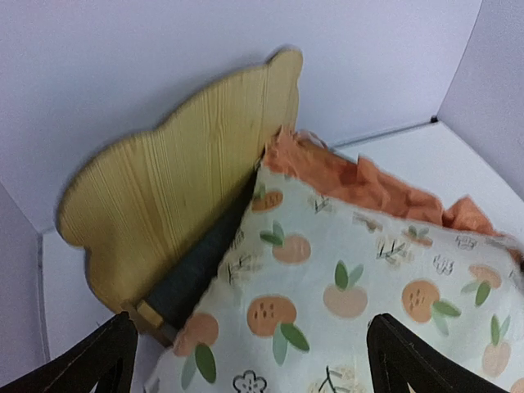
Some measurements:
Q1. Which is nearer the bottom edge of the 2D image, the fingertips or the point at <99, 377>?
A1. The point at <99, 377> is closer to the bottom edge than the fingertips.

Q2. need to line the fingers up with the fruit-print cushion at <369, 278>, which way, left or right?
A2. Going by the photo, right.

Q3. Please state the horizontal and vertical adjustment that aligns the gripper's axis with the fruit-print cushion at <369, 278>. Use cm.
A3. Go 9.7 centimeters to the right and 7.0 centimeters down.

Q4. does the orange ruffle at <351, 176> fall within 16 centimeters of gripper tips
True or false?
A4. false

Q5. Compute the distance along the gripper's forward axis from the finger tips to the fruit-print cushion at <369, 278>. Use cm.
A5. It's 10.0 centimeters.

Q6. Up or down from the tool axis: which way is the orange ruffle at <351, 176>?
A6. To aim directly at the orange ruffle at <351, 176>, the end effector must shift, in its own frame, down.

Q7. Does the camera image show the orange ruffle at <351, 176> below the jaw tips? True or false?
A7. False.

